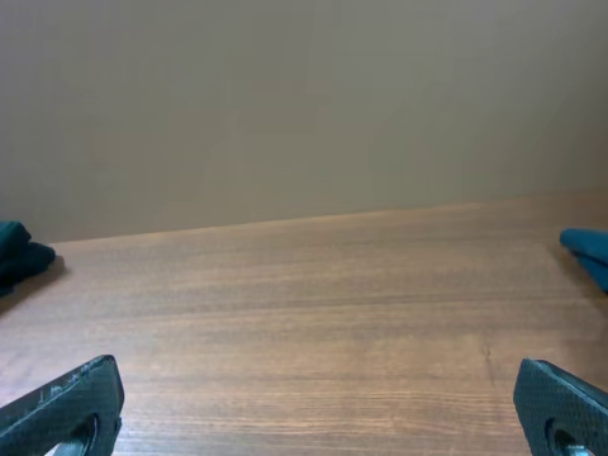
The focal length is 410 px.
Q1. What's the depth of the spot at pixel (341, 38) in this frame in m? Format: JSON
A1. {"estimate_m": 0.514}

Q2. Calculate the distance from the spot at pixel (134, 261) to the spot at pixel (341, 38). [m] Format: JSON
A2. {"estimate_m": 0.424}

Q3. From where the camera stands, is the spot at pixel (338, 74) or the spot at pixel (171, 431) closer? Format: JSON
A3. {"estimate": "spot at pixel (171, 431)"}

Q4. Camera-to-spot at pixel (134, 261) range in m? Format: JSON
A4. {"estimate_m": 0.615}

